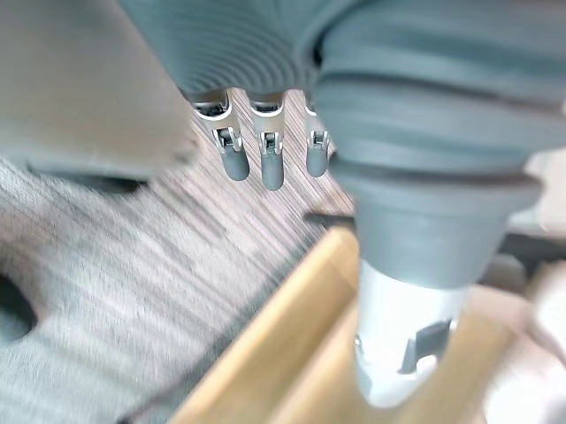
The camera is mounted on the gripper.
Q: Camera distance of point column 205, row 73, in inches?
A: 3.0 inches
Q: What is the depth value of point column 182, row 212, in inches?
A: 19.1 inches
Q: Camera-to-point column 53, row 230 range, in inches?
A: 15.7 inches
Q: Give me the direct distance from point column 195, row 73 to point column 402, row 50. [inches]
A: 2.4 inches
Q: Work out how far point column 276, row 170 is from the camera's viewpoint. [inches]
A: 6.5 inches
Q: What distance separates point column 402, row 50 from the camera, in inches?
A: 1.5 inches
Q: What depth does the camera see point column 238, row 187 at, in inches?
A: 21.0 inches
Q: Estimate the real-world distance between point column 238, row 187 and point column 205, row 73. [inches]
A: 18.3 inches
